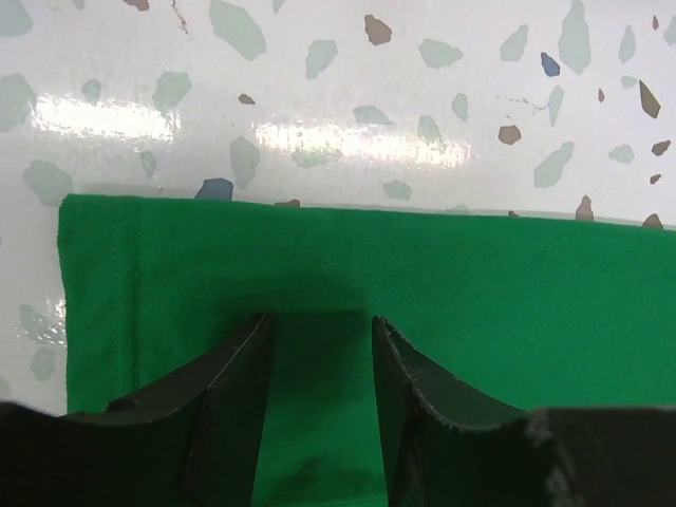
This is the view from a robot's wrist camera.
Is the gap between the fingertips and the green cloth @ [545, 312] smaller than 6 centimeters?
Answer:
nope
